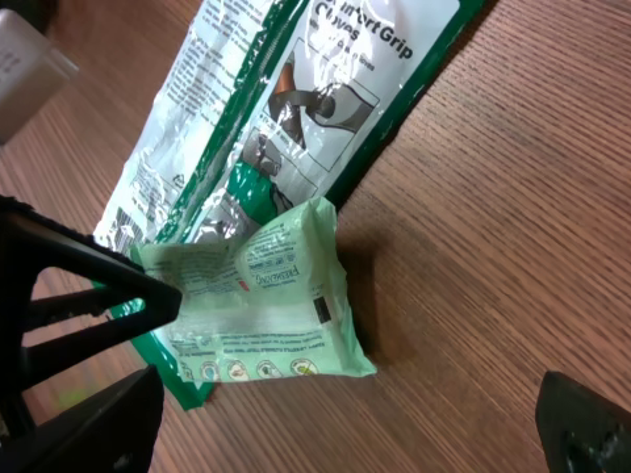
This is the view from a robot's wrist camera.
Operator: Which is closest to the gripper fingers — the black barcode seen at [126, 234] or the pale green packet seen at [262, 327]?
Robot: The pale green packet.
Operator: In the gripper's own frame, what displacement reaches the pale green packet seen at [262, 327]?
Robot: 3.9 cm left / 4.4 cm down / 8.2 cm forward.
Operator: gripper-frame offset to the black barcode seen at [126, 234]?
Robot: 14.2 cm left / 4.0 cm down / 17.1 cm forward.
